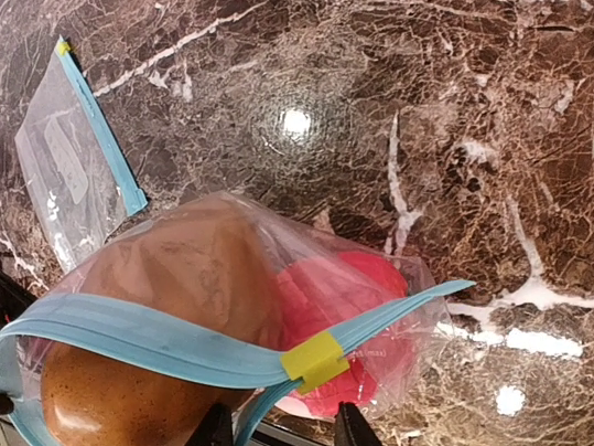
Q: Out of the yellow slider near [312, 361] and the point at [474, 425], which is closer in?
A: the yellow slider near [312, 361]
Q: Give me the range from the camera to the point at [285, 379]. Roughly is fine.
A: 8 centimeters
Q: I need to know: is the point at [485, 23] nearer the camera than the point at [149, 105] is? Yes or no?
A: yes
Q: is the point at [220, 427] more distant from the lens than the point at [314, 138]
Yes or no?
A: no
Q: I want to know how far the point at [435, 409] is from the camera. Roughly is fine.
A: 16 centimeters
